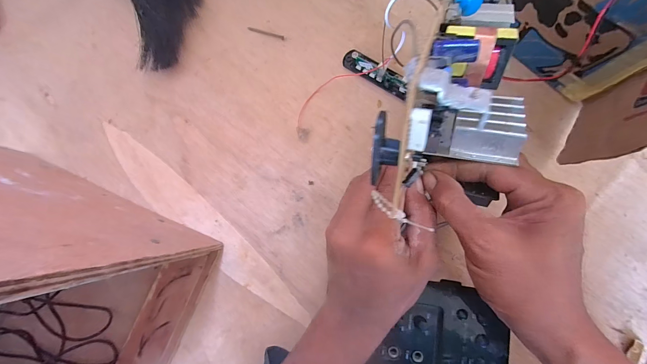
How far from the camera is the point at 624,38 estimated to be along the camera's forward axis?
24.8cm

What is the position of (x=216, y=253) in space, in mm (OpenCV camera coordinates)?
(-128, 85, 340)

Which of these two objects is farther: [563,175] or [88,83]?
[88,83]

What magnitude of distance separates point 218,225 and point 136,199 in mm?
114

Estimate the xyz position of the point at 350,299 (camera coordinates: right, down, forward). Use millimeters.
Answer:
(20, 87, 209)

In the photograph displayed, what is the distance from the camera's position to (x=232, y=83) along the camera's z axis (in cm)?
37.1

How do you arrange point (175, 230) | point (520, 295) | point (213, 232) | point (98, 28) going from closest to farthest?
point (520, 295) < point (175, 230) < point (213, 232) < point (98, 28)

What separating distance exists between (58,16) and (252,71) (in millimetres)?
292

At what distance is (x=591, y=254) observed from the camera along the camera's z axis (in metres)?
0.318

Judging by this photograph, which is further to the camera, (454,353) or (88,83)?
(88,83)

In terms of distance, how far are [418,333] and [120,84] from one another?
0.466 m

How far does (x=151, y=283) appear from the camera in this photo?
1.094 ft

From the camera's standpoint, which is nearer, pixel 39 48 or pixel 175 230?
pixel 175 230

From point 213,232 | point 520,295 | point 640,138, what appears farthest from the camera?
point 213,232

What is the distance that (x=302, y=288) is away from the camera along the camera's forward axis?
0.329m

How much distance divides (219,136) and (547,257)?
0.348 m

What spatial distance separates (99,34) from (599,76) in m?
0.594

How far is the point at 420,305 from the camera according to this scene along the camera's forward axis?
27.5cm

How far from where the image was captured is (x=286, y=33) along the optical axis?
14.68 inches

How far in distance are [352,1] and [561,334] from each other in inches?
15.32

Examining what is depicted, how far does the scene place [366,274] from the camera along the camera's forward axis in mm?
195

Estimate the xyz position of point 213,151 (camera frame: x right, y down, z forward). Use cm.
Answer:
(-14.0, -3.9, 36.5)

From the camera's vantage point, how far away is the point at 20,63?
0.388 meters
